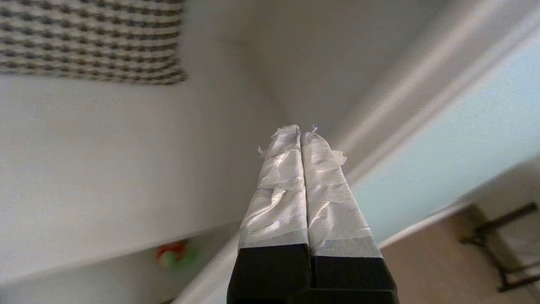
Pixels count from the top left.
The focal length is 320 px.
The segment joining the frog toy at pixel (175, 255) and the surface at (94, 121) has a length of 458 mm.
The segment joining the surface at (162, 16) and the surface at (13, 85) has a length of 271 mm.
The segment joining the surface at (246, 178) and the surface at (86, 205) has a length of 282 mm.
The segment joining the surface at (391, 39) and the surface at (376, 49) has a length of 32 mm.
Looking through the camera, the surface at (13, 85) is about 523 mm away.
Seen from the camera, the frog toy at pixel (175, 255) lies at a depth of 866 mm.
